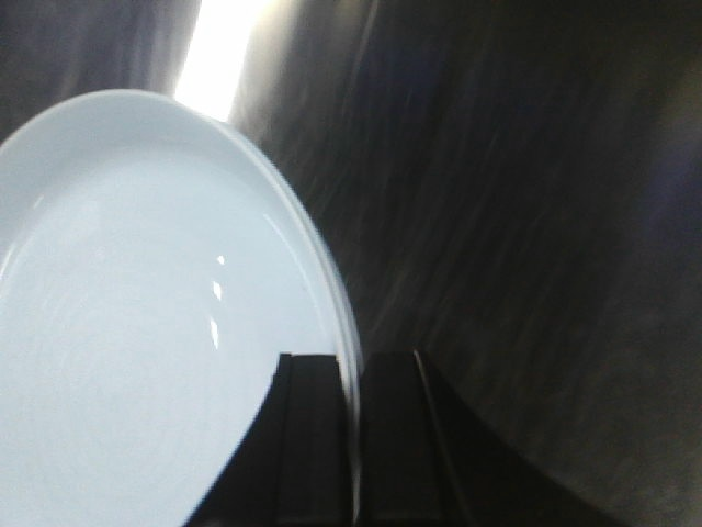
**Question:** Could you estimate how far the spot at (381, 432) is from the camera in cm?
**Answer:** 9.0 cm

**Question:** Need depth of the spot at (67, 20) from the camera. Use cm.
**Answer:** 30.0 cm

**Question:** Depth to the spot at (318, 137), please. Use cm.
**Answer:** 27.6 cm

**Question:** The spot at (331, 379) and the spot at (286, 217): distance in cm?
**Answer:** 5.0 cm

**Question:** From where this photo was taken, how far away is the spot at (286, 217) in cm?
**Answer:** 14.0 cm

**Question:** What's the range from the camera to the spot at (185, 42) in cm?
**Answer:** 29.8 cm

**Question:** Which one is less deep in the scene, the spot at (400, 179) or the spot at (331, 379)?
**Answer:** the spot at (331, 379)

